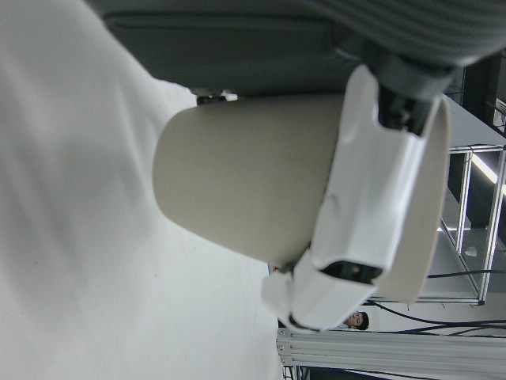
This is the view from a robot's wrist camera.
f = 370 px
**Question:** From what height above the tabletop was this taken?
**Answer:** 12.7 cm

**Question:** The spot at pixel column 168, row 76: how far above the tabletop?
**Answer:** 8.3 cm

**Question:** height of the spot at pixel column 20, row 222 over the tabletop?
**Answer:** 0.0 cm

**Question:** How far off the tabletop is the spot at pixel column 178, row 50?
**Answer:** 9.1 cm

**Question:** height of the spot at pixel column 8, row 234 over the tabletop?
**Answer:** 0.0 cm

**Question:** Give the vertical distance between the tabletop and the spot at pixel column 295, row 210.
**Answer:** 11.3 cm

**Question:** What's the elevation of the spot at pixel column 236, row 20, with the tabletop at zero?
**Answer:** 10.7 cm

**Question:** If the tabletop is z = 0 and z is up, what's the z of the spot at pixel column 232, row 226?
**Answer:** 9.1 cm

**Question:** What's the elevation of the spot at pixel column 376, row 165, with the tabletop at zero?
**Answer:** 13.4 cm

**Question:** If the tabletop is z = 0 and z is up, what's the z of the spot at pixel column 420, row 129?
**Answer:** 14.2 cm

